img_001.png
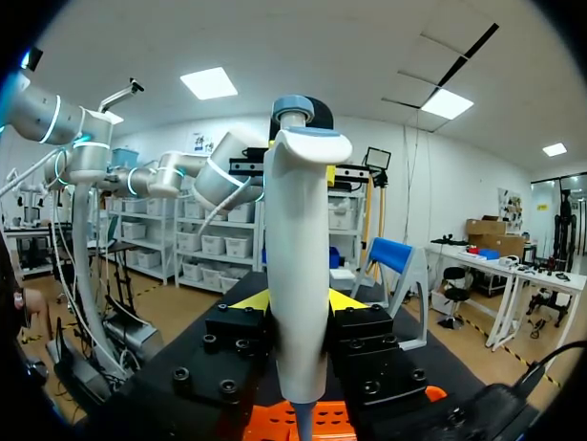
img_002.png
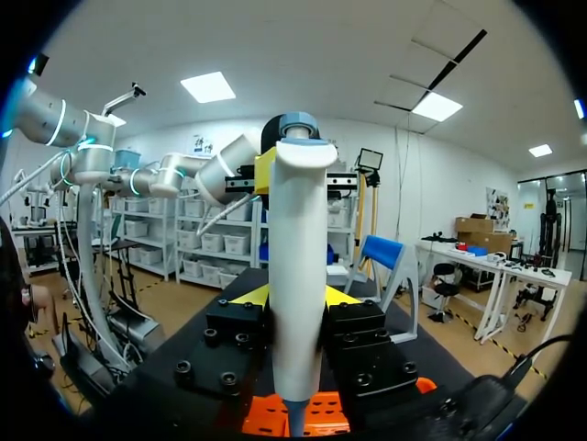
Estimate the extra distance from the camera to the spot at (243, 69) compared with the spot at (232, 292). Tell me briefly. by 3.1 ft
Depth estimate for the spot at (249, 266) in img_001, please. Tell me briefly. About 8.4 ft.
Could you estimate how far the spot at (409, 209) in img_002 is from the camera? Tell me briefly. About 8.8 ft from the camera.
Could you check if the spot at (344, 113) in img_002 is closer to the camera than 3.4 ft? No
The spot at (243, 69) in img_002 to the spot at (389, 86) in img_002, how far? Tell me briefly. roughly 5.6 ft
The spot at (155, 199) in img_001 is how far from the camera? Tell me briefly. It's about 7.6 ft away.
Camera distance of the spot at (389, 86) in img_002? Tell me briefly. Roughly 5.7 ft from the viewpoint.
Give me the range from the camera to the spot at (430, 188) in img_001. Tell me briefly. Roughly 8.5 ft.
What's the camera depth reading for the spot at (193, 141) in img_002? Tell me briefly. I'd estimate 9.3 ft.
